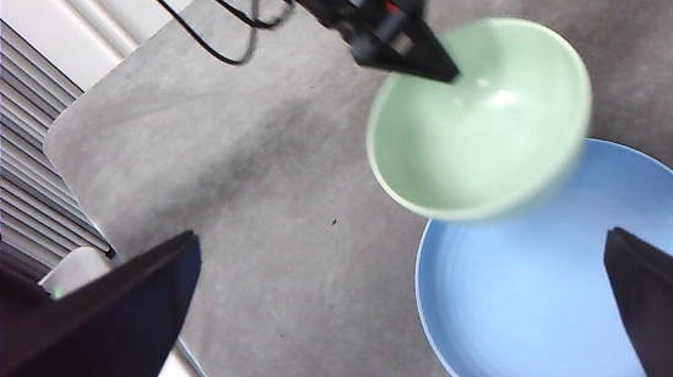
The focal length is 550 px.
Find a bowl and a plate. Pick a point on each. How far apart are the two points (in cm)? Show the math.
Bowl: pixel (470, 147), depth ≈ 39.4 cm
Plate: pixel (521, 321), depth ≈ 36.9 cm
Offset across the image ≈ 11.9 cm
Depth offset = 39.4 - 36.9 = 2.5 cm
Distance = √(offset across the image² + depth offset²) = √(11.9² + 2.5²) = 12.2 cm
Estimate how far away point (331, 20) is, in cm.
33.7
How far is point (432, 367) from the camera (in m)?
0.377
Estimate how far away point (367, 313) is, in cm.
41.6
